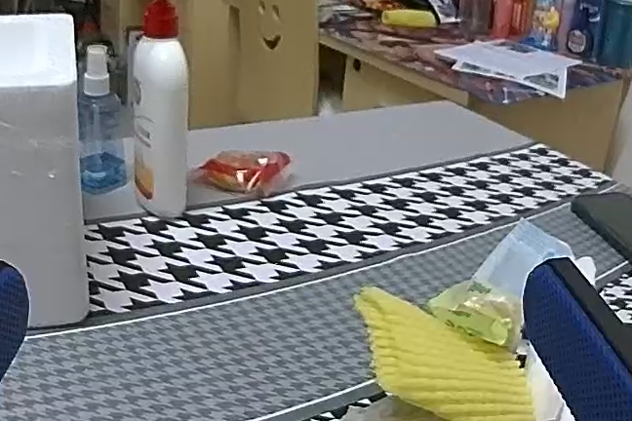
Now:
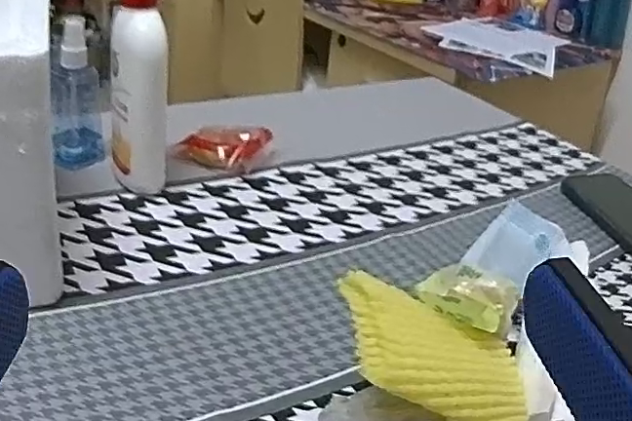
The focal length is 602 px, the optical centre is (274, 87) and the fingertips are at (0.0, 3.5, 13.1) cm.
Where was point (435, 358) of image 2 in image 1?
[447, 368]
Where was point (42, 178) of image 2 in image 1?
[71, 203]
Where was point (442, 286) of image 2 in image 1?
[453, 301]
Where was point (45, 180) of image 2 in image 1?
[73, 205]
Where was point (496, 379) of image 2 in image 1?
[506, 389]
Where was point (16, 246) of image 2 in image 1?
[44, 266]
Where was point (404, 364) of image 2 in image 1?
[417, 373]
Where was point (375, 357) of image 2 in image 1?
[389, 366]
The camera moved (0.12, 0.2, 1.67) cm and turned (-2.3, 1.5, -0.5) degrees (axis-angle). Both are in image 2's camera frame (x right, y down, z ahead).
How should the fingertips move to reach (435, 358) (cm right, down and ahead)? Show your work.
Match in image 1: (447, 368)
Lens distortion: too large to triangulate
Estimated depth ≈ 21.8 cm
Right of the camera ≈ 6.5 cm
Down from the camera ≈ 10.9 cm
From the fingertips = (right, down, depth) - fingertips = (6.5, 10.9, 21.8) - (0.0, 3.5, 13.1) = (6.5, 7.4, 8.7) cm
If I closed now, would that point be between the fingertips? no
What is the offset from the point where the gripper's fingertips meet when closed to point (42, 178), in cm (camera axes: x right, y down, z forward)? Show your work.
Match in image 1: (71, 203)
Lens distortion: too large to triangulate
Estimated depth ≈ 29.7 cm
Right of the camera ≈ -12.2 cm
Down from the camera ≈ 4.8 cm
From the fingertips = (right, down, depth) - fingertips = (-12.2, 4.8, 29.7) - (0.0, 3.5, 13.1) = (-12.2, 1.3, 16.6) cm
If I closed now, would that point be between the fingertips? no
